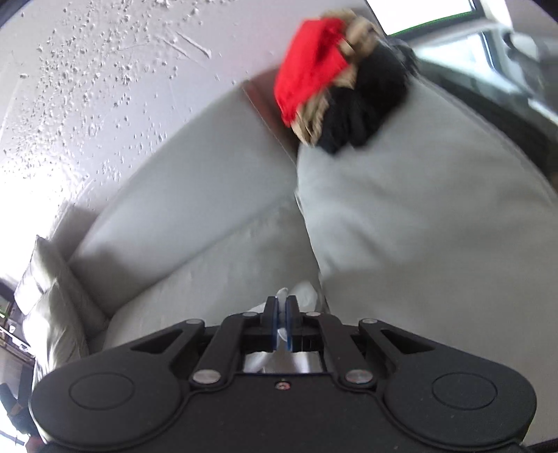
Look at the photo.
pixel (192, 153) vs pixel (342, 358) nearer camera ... pixel (342, 358)
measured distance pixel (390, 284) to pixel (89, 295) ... 40.8 inches
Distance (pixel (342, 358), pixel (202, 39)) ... 24.9 inches
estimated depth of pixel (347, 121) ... 12.7 inches
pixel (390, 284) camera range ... 8.9 inches
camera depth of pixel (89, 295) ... 30.8 inches
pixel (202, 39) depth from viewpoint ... 16.8 inches
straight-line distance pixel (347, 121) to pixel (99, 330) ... 41.1 inches
